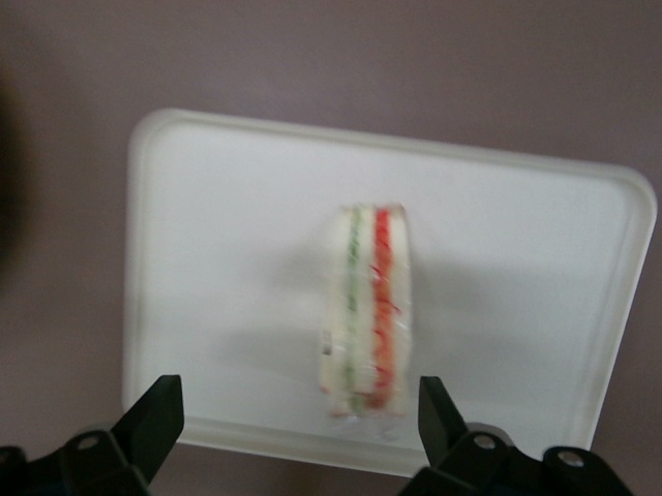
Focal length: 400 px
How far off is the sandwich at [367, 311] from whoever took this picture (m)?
Somewhere near 0.286 metres.
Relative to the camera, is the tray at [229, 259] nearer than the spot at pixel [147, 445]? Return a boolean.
false
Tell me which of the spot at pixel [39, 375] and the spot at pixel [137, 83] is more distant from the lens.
That would be the spot at pixel [39, 375].
